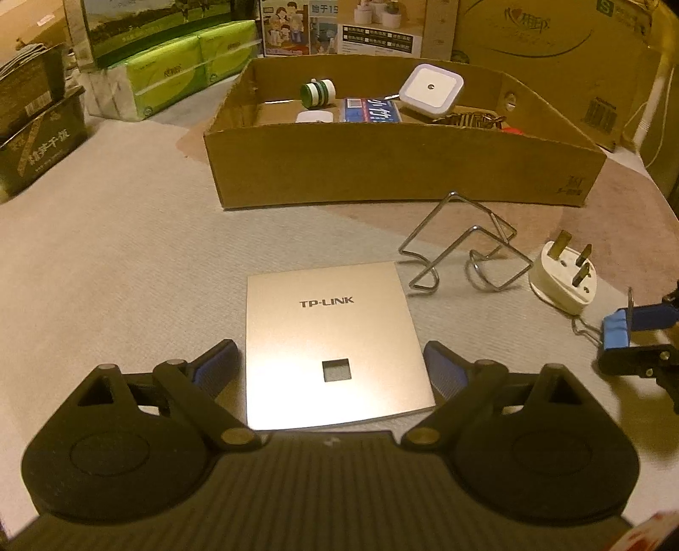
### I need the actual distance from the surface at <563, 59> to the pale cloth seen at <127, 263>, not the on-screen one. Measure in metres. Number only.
0.595

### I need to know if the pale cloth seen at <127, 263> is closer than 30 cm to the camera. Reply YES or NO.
YES.

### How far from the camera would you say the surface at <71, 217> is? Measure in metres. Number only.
0.230

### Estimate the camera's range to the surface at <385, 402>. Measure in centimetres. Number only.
13.2

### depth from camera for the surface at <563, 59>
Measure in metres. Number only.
0.297

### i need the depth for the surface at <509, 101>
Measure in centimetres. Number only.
33.0

